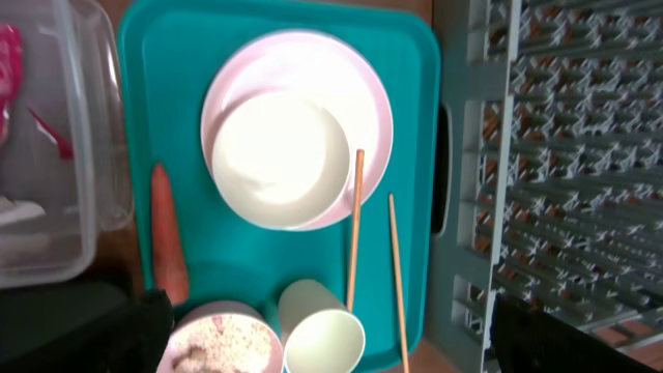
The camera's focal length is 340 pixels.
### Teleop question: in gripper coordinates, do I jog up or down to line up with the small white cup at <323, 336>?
down

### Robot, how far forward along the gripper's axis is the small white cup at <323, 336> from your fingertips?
6.6 in

